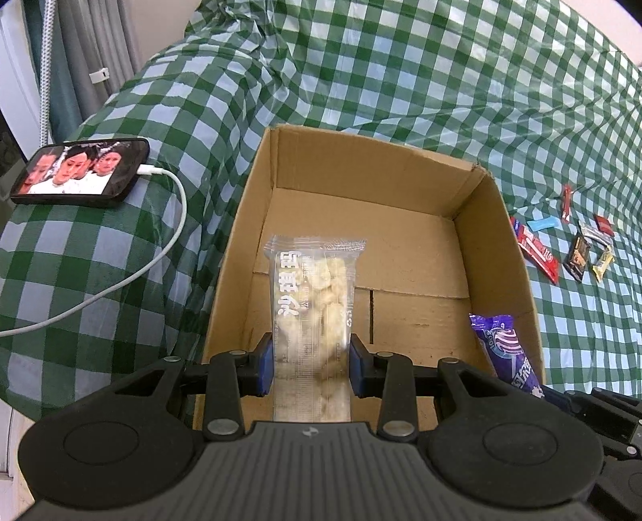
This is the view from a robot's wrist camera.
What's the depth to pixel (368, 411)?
Its depth is about 25.0 centimetres.
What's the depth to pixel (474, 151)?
Its depth is about 46.5 centimetres.
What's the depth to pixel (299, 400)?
Its depth is about 13.1 centimetres.
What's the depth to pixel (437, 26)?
Its depth is about 36.9 centimetres.
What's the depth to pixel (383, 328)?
Its depth is about 30.4 centimetres.
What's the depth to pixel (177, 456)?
Its depth is about 4.6 centimetres.
